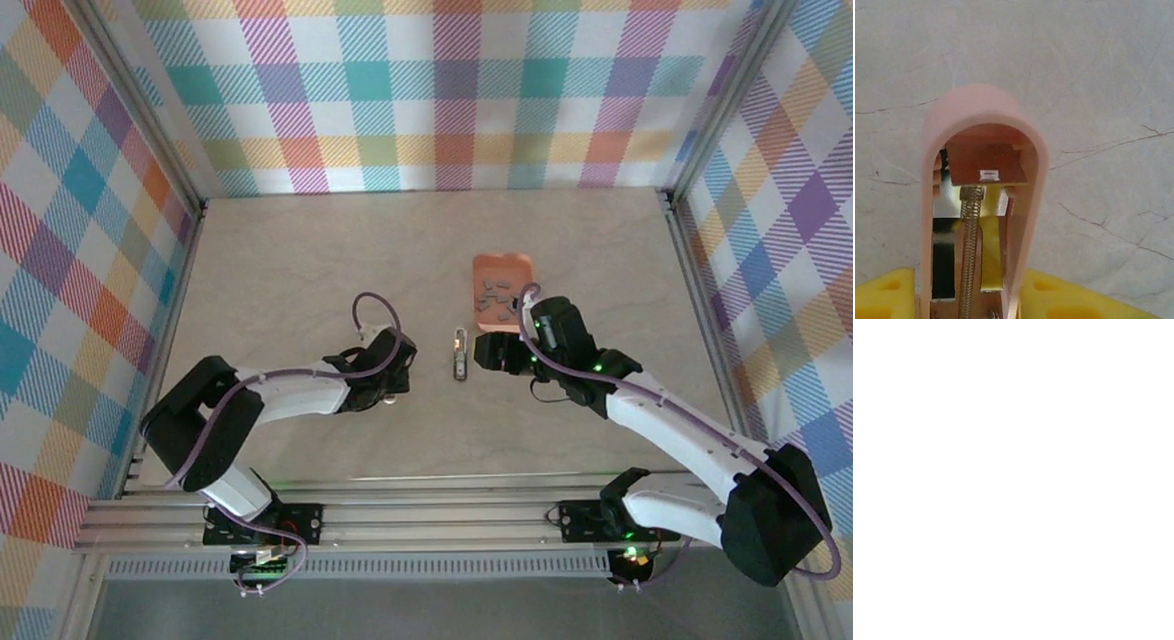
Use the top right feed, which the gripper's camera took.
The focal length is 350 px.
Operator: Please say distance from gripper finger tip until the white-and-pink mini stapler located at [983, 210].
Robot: Around 3.1cm, I'd say.
